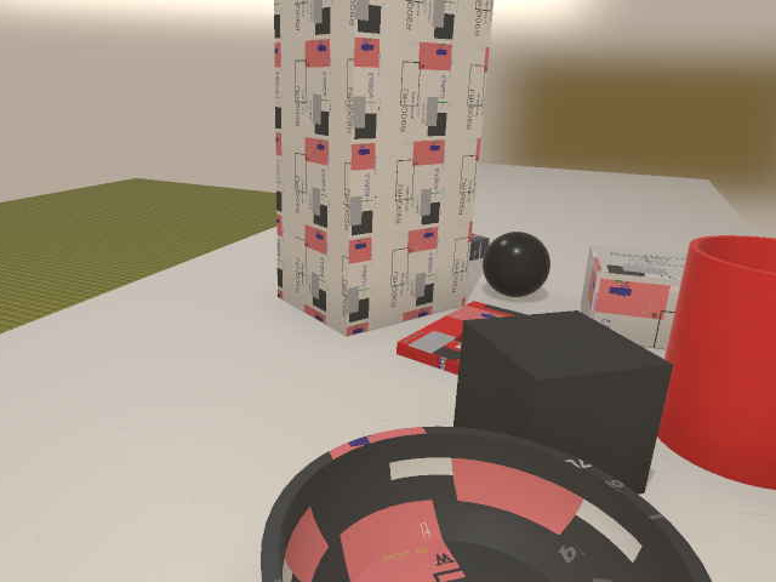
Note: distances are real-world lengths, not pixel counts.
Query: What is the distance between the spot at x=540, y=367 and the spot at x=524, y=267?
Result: approximately 250mm
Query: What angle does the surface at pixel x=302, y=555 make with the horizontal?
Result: approximately 60 deg
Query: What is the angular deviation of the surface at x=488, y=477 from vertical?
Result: approximately 25 deg
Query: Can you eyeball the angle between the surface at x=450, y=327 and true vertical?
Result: approximately 90 deg
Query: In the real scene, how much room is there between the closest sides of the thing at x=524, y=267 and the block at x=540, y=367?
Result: approximately 175mm
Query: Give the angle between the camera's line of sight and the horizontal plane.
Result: approximately 19 deg
